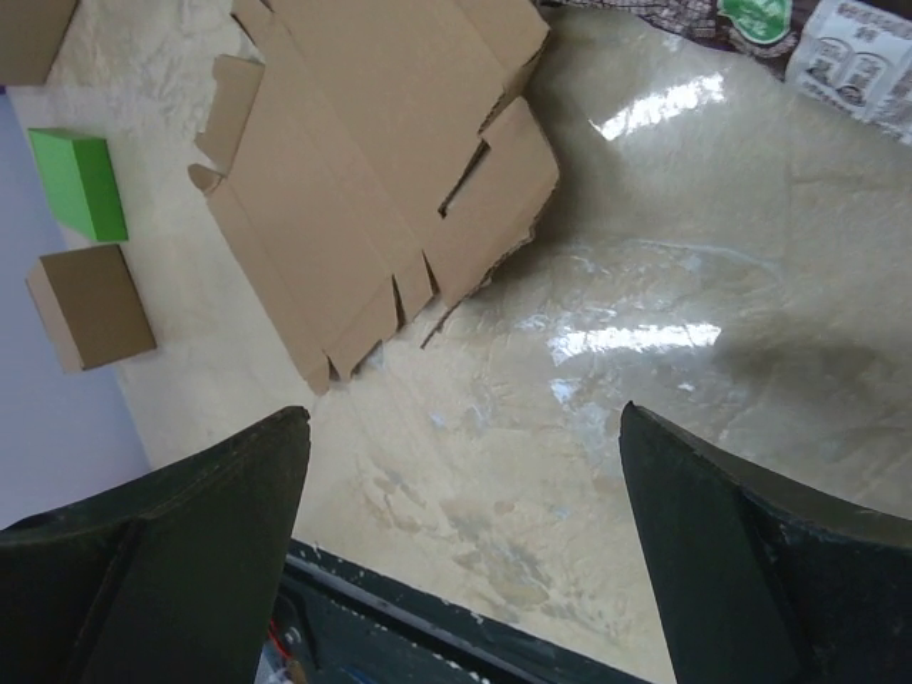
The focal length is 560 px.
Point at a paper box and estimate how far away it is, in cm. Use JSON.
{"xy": [83, 291], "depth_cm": 48.2}
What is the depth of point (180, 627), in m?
0.083
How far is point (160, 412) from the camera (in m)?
0.589
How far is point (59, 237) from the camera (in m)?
0.654
